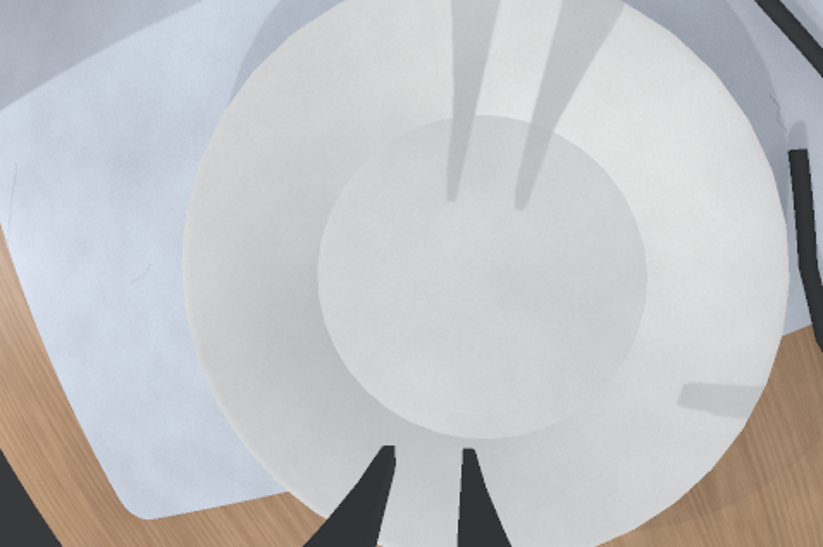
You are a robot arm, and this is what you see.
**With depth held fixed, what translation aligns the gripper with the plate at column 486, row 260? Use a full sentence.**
To face the plate at column 486, row 260 head-on, the hand should translate 13 mm right and 39 mm up.

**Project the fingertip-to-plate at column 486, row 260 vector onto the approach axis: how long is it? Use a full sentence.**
Projected onto the approach axis, the distance from the fingertips to the plate at column 486, row 260 comes to 38 mm.

